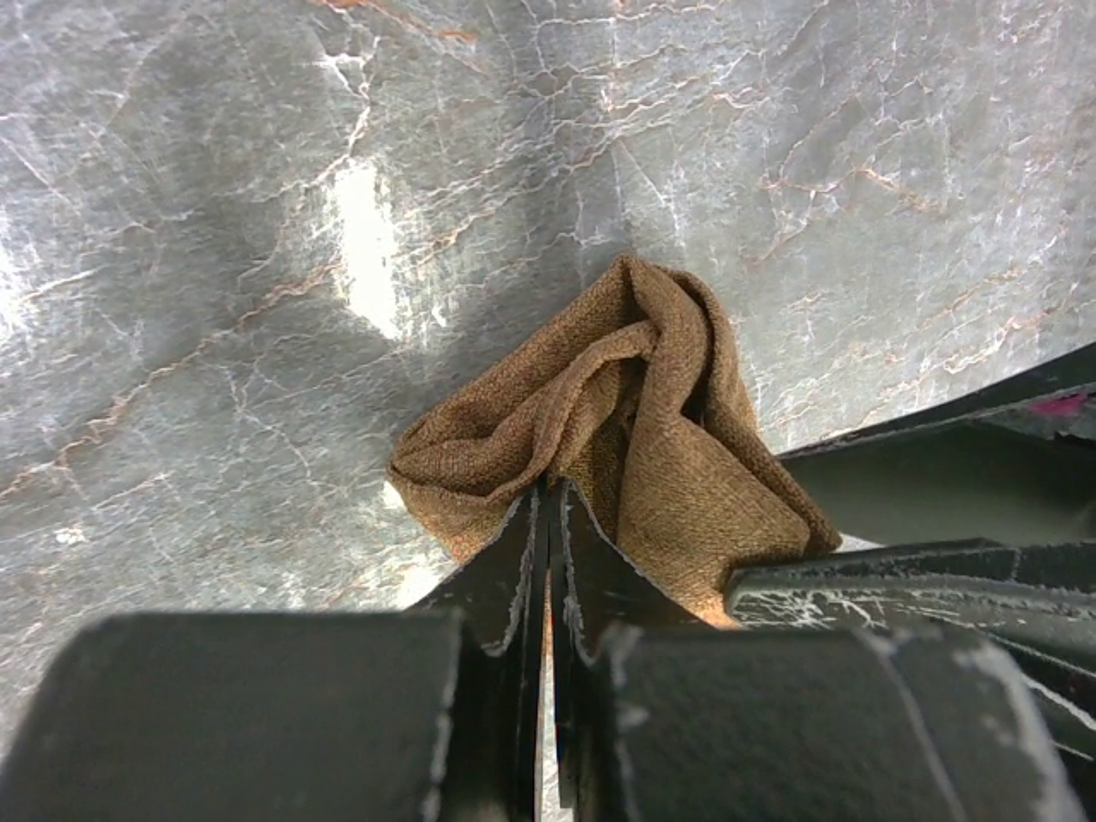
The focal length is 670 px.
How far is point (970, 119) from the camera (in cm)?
20.7
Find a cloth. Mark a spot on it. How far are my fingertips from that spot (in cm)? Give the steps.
Where the fingertips would meet: pixel (550, 498), depth ≈ 14.9 cm
Cloth: pixel (622, 401), depth ≈ 14.3 cm
Ahead = object depth - fingertip depth = 14.3 - 14.9 = -0.6 cm
Right of the fingertips ≈ 1.5 cm
Down from the fingertips ≈ -2.1 cm
Total distance = √(ahead² + right² + down²) = √((-0.6)² + 1.5² + (-2.1)²) = 2.6 cm
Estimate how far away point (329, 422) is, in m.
0.138
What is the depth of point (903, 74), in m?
0.184
